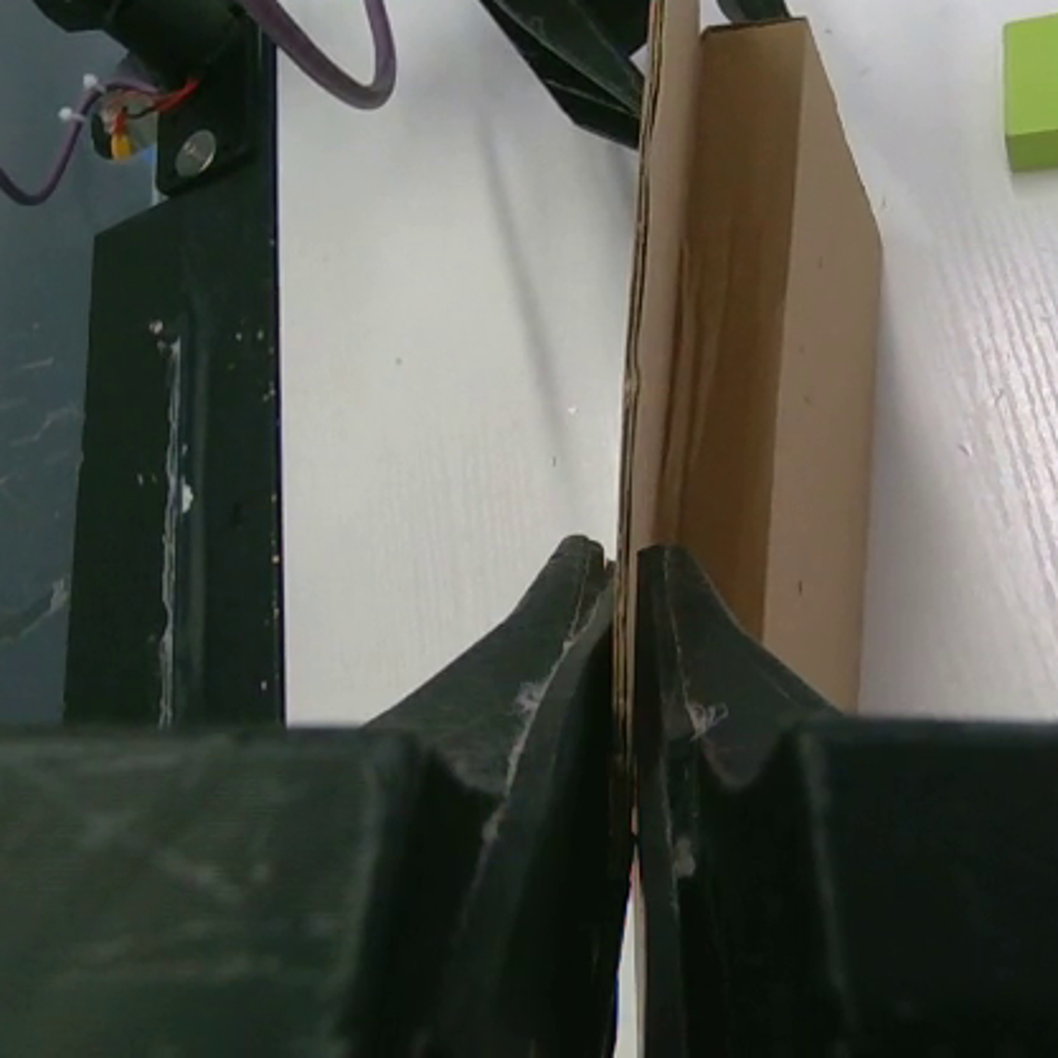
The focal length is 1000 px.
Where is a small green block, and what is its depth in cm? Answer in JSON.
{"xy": [1044, 90], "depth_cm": 35.5}
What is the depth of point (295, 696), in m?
0.435
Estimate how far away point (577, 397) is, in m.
0.423
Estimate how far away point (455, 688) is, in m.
0.087
